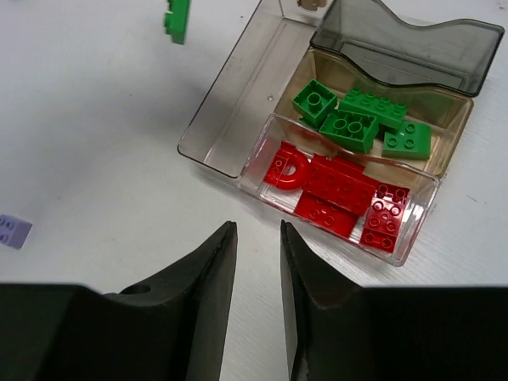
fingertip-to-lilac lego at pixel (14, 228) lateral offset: 30.8cm to the left
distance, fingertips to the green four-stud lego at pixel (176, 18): 17.7cm
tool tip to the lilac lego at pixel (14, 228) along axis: 13.5cm
